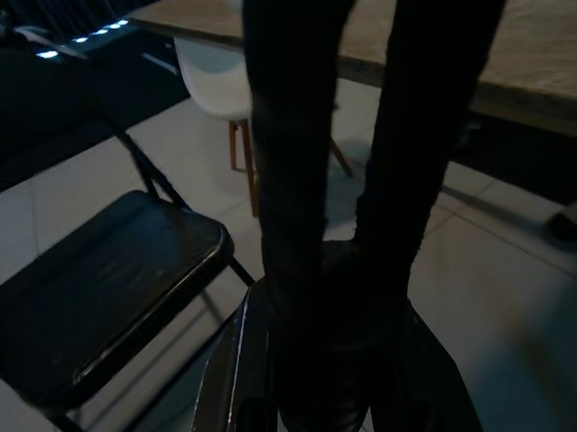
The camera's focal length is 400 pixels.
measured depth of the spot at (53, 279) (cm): 71
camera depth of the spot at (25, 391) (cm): 52
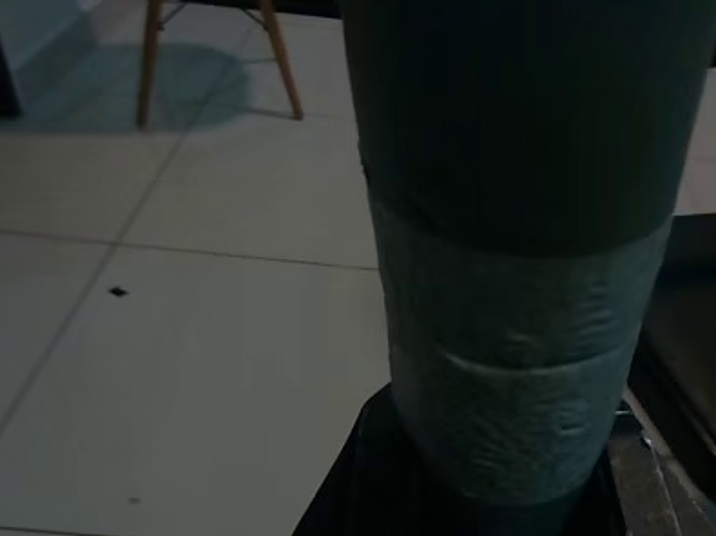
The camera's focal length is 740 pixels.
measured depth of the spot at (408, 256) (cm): 6
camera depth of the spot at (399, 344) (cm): 7
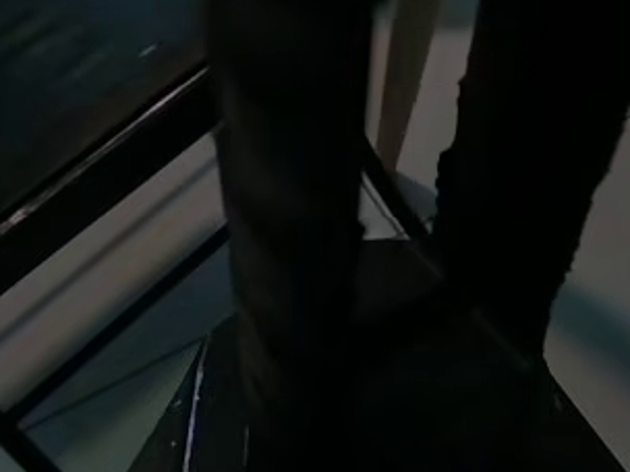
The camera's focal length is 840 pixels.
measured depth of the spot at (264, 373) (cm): 7
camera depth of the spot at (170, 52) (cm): 54
